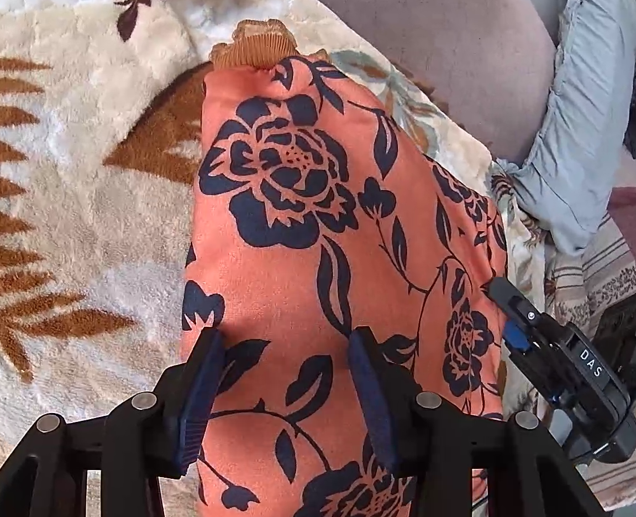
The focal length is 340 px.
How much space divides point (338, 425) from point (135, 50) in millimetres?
168

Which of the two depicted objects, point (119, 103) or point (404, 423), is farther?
point (119, 103)

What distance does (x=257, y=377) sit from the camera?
99 millimetres

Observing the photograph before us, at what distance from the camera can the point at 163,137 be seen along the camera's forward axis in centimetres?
12.1

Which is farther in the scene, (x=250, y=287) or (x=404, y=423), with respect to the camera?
(x=250, y=287)

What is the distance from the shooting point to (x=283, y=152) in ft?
0.399

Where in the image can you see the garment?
(336, 213)

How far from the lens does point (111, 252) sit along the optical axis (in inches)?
4.07

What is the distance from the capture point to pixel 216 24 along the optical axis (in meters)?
0.142

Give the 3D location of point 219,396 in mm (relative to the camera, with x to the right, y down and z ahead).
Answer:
(-29, 42, 96)

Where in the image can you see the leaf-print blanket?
(5, 202)

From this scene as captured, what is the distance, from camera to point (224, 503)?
9.1 centimetres

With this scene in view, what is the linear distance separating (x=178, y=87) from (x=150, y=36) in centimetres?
3.1

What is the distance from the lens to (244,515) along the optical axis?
0.090m

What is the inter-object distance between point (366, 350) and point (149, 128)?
113mm

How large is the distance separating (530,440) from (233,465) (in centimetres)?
8.4

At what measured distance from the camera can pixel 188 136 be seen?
12.8 cm

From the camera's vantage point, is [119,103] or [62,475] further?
[119,103]

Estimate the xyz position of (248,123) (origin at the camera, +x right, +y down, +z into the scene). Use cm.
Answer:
(-2.5, -5.0, 11.9)
